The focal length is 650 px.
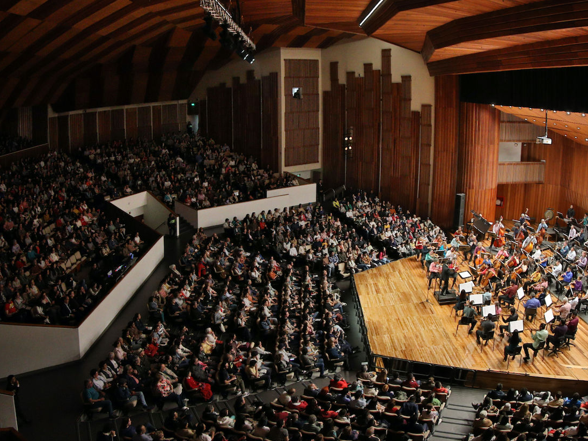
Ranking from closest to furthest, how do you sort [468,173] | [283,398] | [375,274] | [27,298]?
[283,398] → [27,298] → [375,274] → [468,173]

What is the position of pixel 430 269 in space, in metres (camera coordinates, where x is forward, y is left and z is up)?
(11.77, -2.50, -0.90)

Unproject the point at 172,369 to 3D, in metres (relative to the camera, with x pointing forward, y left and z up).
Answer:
(8.15, 1.50, -1.85)

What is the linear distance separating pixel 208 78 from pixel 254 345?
14.3 metres

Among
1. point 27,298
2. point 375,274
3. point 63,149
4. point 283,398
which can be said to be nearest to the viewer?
point 283,398

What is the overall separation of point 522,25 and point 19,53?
8731mm

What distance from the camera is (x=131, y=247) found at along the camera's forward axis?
11.5 metres

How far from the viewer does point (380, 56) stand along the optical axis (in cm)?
1747

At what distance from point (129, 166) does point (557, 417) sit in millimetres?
12794

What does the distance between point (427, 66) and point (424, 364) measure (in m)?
9.52

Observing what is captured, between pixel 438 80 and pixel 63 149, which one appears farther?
pixel 63 149

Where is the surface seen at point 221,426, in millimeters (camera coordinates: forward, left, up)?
(6908, 760, -2162)

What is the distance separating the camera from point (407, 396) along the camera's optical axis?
7.75 m

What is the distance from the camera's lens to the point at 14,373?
860 cm

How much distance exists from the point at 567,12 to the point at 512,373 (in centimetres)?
467

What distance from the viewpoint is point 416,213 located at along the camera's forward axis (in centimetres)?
1726

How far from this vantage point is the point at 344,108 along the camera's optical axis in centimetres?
1891

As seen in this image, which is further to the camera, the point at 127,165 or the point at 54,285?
the point at 127,165

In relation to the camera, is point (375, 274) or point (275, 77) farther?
point (275, 77)

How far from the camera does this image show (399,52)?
16.9 metres

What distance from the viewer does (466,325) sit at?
10368mm

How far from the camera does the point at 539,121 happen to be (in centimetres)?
1438

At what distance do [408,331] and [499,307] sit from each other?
167cm
